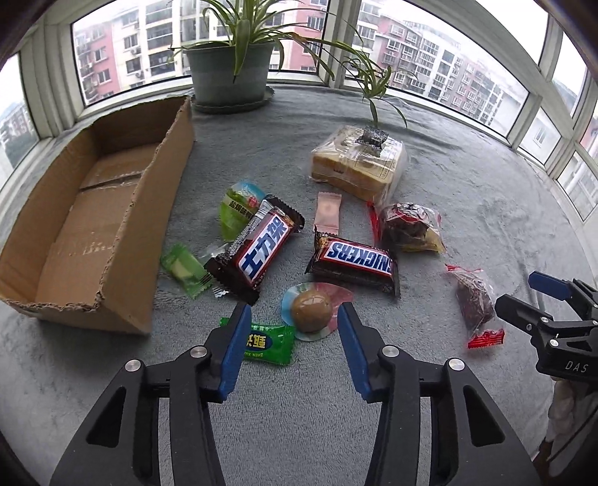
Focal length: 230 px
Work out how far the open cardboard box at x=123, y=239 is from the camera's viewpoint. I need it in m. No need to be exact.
0.10
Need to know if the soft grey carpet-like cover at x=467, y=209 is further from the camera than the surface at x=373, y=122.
Nope.
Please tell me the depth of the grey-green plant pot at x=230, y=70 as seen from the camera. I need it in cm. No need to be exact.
24
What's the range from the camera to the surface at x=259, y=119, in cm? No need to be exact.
30
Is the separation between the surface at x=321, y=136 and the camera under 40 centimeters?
Yep.
